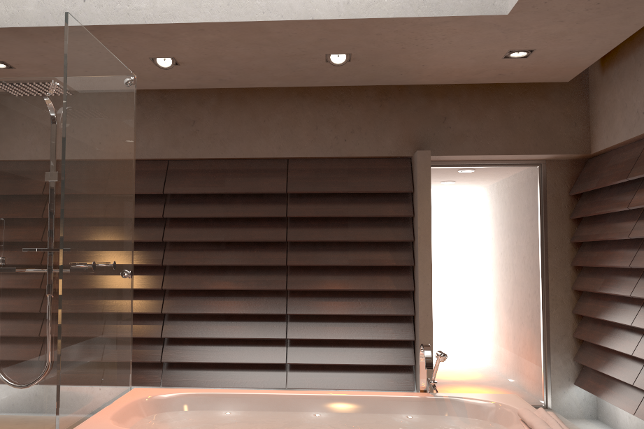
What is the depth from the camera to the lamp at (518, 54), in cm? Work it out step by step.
Edges: (505, 54), (531, 54)
Real size across the view: about 16.6 cm
Size in the image = 531 - 505 = 26 px
Focal length: about 620 px
Distance from the camera = focal length * real size / size in the image = 620 * 16.6 / 26 = 395.8 cm
